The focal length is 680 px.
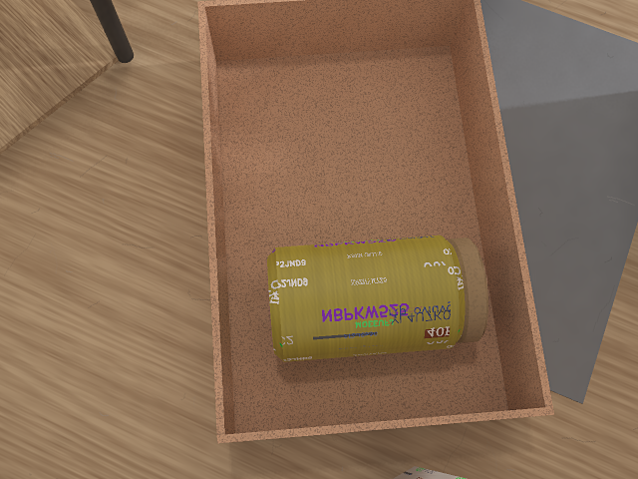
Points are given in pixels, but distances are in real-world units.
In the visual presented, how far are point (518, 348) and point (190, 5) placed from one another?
376 millimetres

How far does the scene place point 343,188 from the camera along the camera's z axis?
1.698 feet

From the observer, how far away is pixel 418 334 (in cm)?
42.7

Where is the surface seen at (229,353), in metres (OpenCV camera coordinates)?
(-0.062, 0.079, 0.469)

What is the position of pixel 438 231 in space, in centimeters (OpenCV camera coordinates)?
(8.9, -0.6, 51.0)

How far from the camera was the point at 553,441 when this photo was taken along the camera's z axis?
475mm

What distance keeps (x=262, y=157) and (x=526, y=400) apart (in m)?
0.258

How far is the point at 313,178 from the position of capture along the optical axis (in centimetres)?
51.9

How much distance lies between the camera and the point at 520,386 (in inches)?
17.57

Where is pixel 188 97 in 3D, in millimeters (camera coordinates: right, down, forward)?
(-104, -114, 540)

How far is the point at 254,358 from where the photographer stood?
1.572ft

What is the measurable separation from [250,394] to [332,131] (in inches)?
8.27

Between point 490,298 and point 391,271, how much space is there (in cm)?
11.1

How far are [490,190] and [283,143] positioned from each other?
0.161 m

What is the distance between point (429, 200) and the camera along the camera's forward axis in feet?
1.697

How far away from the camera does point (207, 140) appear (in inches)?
17.60

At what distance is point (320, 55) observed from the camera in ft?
1.801
